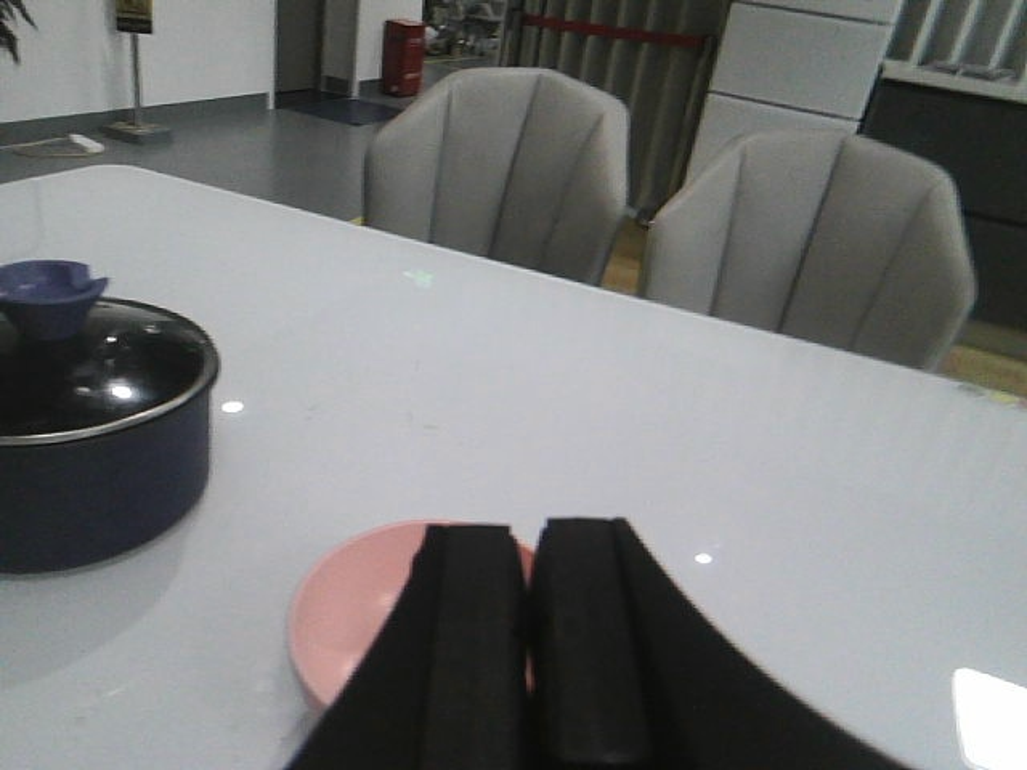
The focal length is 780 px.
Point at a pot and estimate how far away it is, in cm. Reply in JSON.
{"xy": [105, 377], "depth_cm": 43.6}
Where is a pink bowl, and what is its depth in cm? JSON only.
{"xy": [344, 600], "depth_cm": 39.6}
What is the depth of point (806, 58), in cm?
212.6
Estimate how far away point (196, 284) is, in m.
0.80
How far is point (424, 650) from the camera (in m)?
0.09
